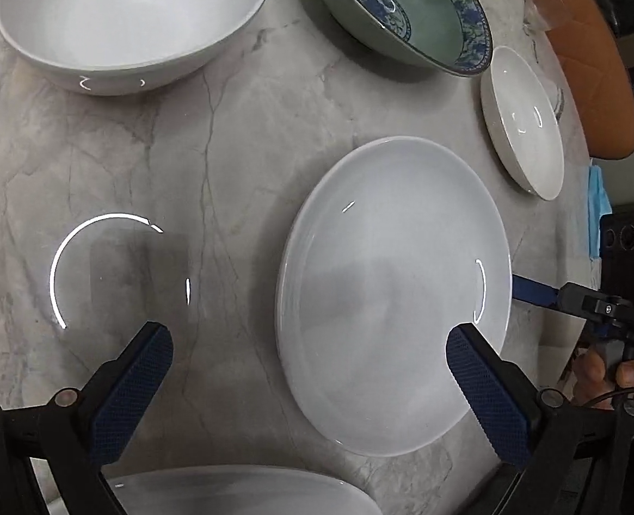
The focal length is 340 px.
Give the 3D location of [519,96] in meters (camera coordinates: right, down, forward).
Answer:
(0.220, -0.168, 0.282)

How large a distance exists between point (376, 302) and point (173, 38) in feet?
0.579

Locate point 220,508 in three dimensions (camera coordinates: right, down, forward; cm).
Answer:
(-4.4, 11.8, 12.0)

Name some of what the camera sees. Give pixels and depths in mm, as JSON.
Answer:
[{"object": "marble table", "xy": [222, 116], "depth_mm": 142}, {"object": "plate", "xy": [391, 296], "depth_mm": 192}]

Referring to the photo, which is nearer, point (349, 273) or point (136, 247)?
point (136, 247)

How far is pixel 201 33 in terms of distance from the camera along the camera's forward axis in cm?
13.3

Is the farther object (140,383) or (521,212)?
(521,212)

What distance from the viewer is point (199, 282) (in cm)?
13.7

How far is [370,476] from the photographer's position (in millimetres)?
185

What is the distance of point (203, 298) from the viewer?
138 millimetres

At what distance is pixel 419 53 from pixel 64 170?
0.566 feet

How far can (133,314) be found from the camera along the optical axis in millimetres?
122

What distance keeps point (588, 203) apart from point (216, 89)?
1.964ft

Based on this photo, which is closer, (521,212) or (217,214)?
(217,214)

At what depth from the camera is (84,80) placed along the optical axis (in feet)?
0.239

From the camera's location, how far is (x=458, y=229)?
22.6 cm

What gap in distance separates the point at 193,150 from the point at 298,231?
5.9cm

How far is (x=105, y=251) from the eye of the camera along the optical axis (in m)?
0.116
